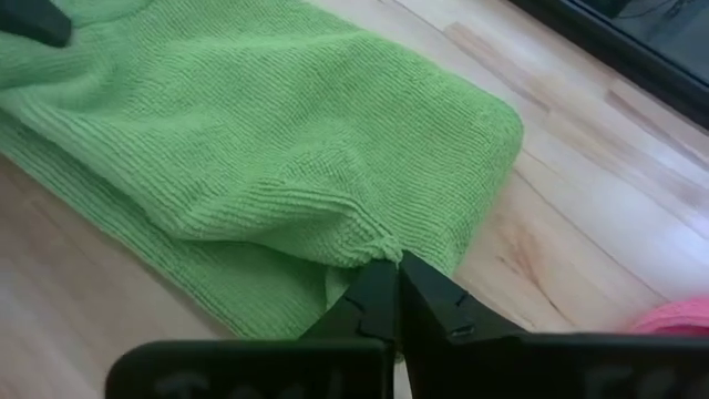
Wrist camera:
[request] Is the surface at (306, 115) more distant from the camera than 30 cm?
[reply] no
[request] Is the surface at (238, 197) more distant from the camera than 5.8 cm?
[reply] yes
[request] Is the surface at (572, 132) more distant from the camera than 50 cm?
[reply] no
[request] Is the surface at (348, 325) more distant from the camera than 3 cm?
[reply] yes
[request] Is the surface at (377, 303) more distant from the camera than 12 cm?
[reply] no
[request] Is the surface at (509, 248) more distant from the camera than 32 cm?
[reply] no
